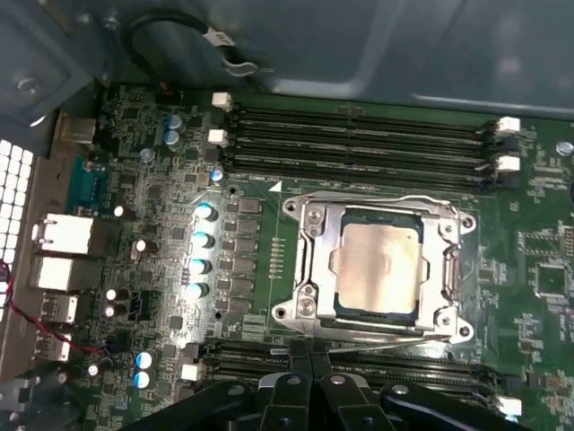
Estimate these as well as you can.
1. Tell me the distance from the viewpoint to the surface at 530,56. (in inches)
5.9 in
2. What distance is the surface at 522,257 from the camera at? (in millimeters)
185 mm
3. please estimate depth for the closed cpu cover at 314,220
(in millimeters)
184 mm
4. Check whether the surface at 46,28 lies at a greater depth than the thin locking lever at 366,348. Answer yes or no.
no
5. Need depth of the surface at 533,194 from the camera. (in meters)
0.190 m
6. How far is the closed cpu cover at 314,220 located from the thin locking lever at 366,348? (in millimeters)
70 mm
